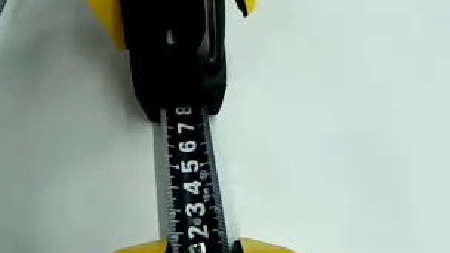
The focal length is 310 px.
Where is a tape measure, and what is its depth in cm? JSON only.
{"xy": [199, 243], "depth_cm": 11.4}
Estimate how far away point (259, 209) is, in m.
0.14
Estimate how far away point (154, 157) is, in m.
0.15
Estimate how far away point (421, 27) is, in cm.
21.7
